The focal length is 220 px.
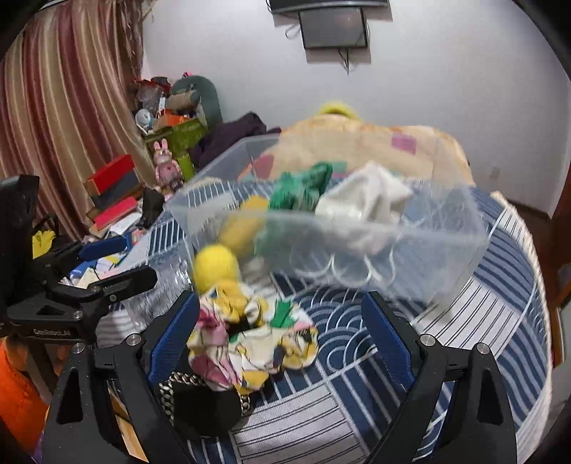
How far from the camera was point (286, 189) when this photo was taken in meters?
0.164

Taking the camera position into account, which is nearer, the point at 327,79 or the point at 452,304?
the point at 452,304

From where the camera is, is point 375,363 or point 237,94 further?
point 237,94

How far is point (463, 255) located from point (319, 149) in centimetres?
21.2

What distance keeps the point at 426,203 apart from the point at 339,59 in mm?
1379

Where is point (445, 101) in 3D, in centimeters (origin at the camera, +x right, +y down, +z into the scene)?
(106.7, -87.3, 90.4)

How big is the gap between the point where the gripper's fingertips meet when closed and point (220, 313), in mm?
42

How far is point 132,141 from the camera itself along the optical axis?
4.444 feet

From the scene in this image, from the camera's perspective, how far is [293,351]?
120 millimetres

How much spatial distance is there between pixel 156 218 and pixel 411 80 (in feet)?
5.124

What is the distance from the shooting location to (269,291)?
184 mm

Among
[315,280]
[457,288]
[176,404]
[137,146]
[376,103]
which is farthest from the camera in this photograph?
[137,146]

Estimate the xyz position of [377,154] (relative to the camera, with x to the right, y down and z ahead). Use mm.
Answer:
(115, -97, 228)

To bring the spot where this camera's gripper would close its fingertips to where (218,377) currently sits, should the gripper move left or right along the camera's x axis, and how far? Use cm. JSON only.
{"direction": "left", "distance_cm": 3.5}

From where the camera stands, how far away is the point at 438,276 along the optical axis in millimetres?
112

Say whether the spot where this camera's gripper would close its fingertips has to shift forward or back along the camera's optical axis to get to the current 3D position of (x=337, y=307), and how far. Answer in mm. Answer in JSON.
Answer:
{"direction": "forward", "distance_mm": 28}

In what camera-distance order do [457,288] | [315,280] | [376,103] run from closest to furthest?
[457,288] < [315,280] < [376,103]

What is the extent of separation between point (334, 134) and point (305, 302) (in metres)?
0.190

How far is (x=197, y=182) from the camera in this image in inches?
8.85

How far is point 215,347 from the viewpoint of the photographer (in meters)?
0.114

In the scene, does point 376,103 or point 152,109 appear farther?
point 152,109

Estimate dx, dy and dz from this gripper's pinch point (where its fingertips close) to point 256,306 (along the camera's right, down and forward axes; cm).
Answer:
(-1.7, 1.1, 1.9)

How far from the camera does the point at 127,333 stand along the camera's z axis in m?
0.179

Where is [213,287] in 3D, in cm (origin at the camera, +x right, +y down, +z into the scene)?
(-4.9, 3.7, 15.7)

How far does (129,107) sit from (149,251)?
1.907m

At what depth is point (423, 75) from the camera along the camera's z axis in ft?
2.831

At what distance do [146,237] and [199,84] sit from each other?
163.0cm
